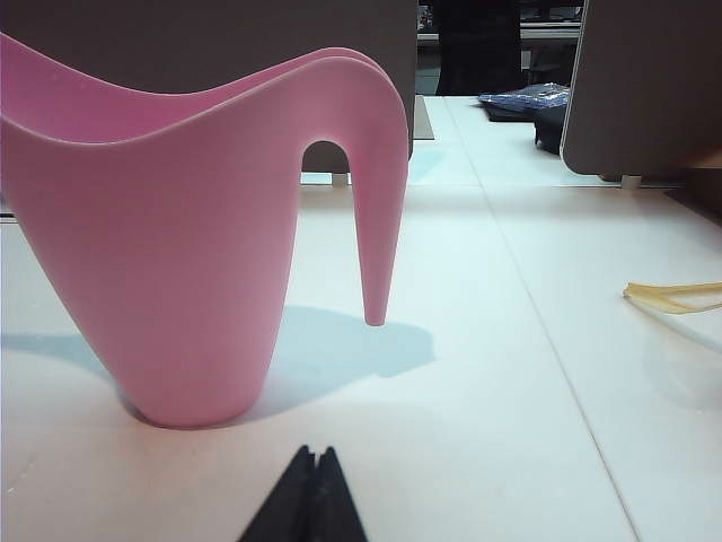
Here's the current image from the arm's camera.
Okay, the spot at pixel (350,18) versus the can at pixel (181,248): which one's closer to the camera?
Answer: The can at pixel (181,248)
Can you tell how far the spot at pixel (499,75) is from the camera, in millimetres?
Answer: 2570 millimetres
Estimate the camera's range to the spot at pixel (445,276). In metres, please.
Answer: 0.493 metres
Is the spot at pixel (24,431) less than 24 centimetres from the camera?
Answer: No
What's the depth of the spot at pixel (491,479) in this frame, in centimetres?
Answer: 28.8 centimetres
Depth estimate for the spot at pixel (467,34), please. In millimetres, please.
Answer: 2529 millimetres
